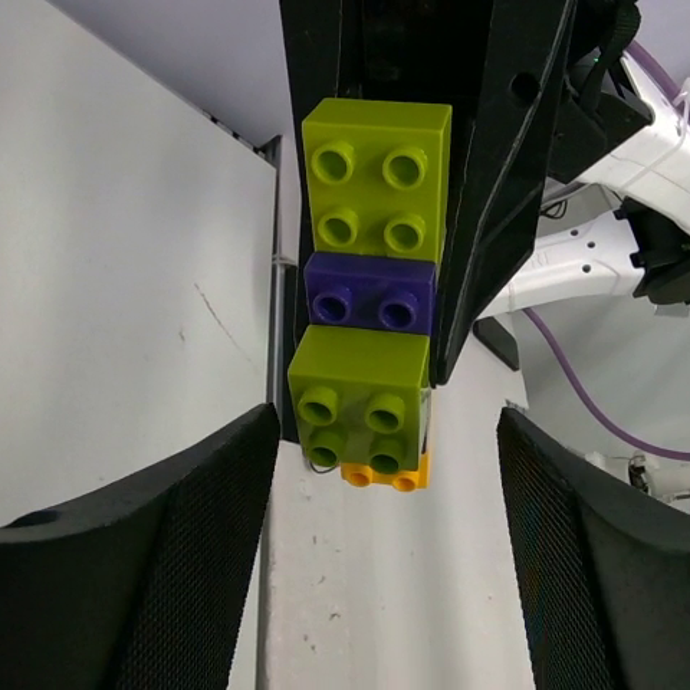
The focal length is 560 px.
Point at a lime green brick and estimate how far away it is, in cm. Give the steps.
Pixel: (375, 154)
Opposite edges: (370, 253), (378, 102)
Apparent size = sqrt((378 - 370)^2 + (253 - 102)^2) = 151 px
Actual size ≈ 3.4 cm
Depth = focal length * actual size / apparent size = 560 * 3.4 / 151 = 12.6 cm
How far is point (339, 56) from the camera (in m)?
0.148
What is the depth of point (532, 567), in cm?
10.8
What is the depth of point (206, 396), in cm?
46.4
